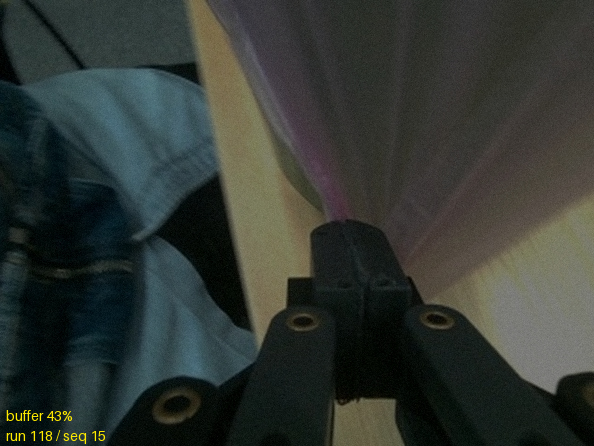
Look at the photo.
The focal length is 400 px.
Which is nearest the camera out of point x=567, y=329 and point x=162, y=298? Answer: point x=567, y=329
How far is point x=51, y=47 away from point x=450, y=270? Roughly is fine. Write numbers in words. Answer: one hundred thirty-eight centimetres
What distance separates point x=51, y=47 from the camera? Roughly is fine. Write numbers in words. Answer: one hundred eighteen centimetres
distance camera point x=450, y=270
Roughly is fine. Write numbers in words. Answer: eighteen centimetres
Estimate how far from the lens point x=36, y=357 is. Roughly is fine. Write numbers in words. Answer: seventeen centimetres
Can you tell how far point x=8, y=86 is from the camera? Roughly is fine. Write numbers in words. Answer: twenty-two centimetres
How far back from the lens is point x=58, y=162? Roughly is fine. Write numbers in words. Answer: twenty-two centimetres
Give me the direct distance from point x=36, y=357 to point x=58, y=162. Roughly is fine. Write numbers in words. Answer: ten centimetres
